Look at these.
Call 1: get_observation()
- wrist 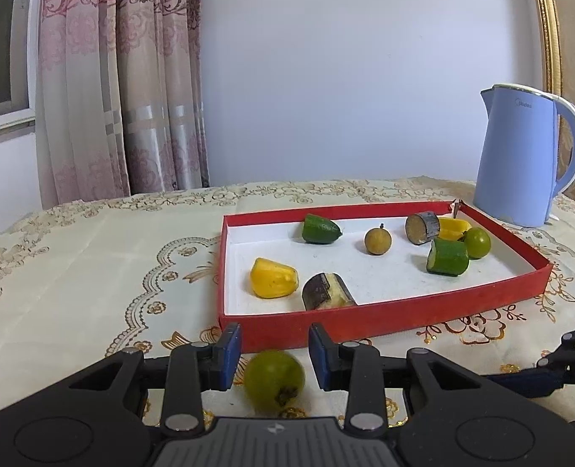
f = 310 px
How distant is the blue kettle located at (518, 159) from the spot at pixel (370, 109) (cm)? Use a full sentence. As the crow flies, the spot at pixel (370, 109) to the blue kettle located at (518, 159) is 72.8 cm.
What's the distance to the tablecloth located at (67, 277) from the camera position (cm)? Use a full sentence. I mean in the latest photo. The tablecloth located at (67, 277) appears at a camera distance of 29.3 cm.
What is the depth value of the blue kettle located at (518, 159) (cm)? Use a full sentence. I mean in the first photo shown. In camera coordinates, the blue kettle located at (518, 159) has a depth of 40.1 cm.
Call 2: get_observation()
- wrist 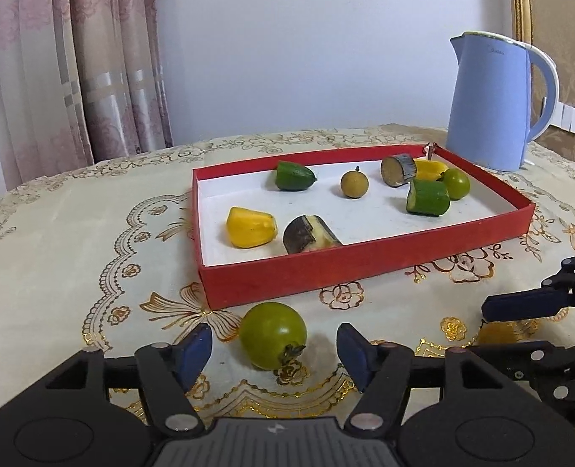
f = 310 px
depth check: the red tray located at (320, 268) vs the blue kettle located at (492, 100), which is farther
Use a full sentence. As for the red tray located at (320, 268) and the blue kettle located at (492, 100), the farther away is the blue kettle.
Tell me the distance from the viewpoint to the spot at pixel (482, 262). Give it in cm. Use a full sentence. The z-distance from the camera to the spot at pixel (482, 262) is 23.0 cm.
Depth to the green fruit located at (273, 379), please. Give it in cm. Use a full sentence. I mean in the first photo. The green fruit located at (273, 379) sits 14.5 cm from the camera.
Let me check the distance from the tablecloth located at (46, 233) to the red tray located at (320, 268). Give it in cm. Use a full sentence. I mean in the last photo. A straight line from the tablecloth located at (46, 233) to the red tray located at (320, 268) would be 32.1 cm long.
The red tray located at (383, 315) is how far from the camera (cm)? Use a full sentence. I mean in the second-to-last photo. Measured from the camera, the red tray located at (383, 315) is 20.4 cm away.
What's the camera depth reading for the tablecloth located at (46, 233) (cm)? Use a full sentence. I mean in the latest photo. The distance from the camera to the tablecloth located at (46, 233) is 29.4 cm.
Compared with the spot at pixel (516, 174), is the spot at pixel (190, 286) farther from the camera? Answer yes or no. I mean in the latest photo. no
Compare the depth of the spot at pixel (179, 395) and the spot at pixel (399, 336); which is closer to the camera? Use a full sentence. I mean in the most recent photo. In the depth comparison of the spot at pixel (179, 395) and the spot at pixel (399, 336), the closer one is the spot at pixel (179, 395).
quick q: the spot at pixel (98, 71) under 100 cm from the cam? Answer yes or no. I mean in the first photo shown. yes
